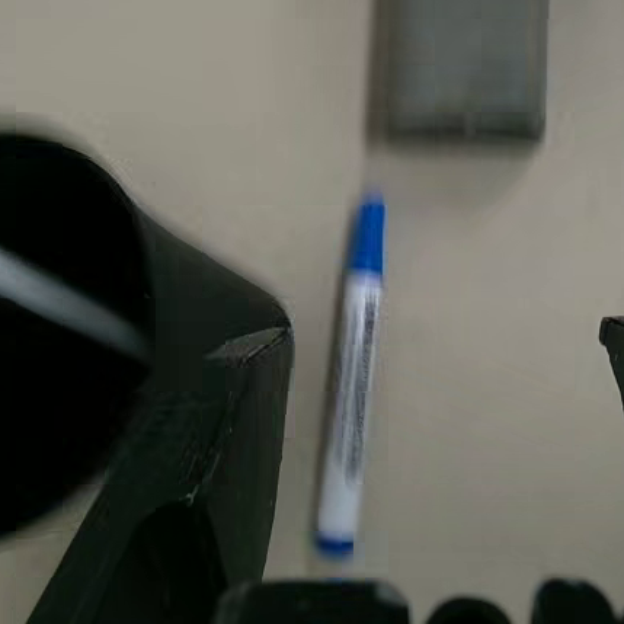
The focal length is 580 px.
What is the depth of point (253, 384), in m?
0.078
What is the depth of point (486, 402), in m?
0.206
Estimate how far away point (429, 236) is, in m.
0.216
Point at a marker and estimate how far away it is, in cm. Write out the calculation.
Position in the image: (341, 492)
Edges: (333, 555), (376, 196)
Apparent size = sqrt((376 - 333)**2 + (555 - 196)**2) = 362 px
True size ~ 13.2 cm
Distance from the camera = focal length * true size / apparent size = 580 * 13.2 / 362 = 21.1 cm
